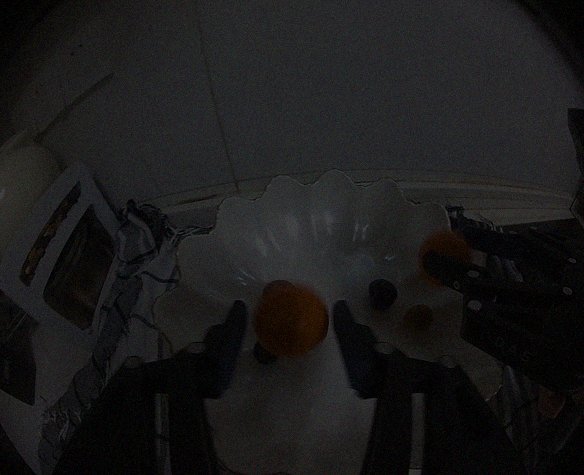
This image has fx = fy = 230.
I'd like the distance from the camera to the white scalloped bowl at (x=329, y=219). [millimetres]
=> 248 millimeters
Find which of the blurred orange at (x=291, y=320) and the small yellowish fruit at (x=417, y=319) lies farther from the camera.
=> the small yellowish fruit
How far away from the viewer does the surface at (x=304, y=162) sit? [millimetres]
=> 251 millimeters
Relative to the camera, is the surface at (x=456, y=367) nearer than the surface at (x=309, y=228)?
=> yes
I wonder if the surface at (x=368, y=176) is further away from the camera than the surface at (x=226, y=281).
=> yes
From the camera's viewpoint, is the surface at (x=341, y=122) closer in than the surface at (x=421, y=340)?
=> no
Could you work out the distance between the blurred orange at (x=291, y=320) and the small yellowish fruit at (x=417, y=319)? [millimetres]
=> 135 millimeters
